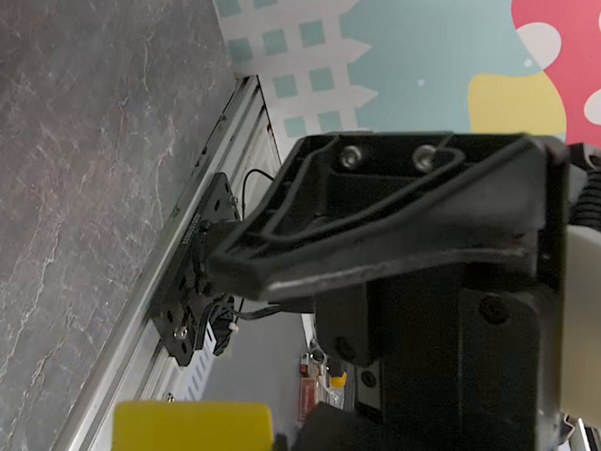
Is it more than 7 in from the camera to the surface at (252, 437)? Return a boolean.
false
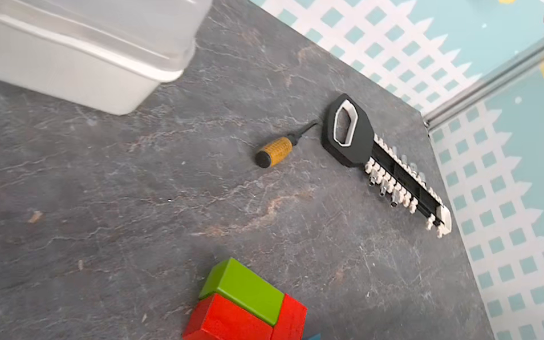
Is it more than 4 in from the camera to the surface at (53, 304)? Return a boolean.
true
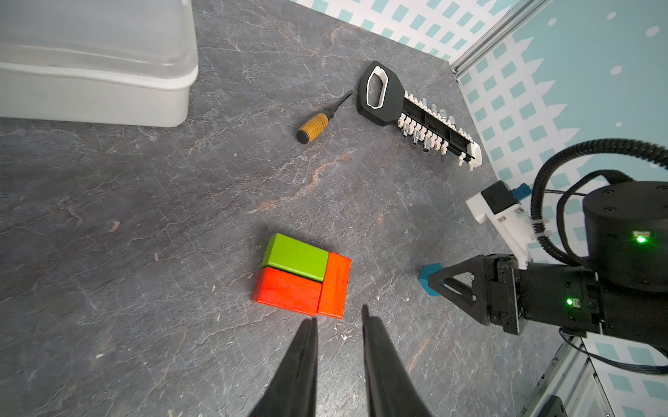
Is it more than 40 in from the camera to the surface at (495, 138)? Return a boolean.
false
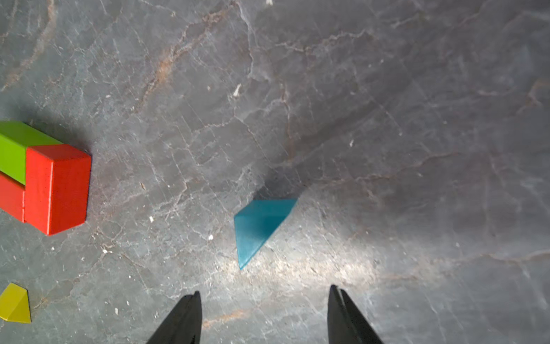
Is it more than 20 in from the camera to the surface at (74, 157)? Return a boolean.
false
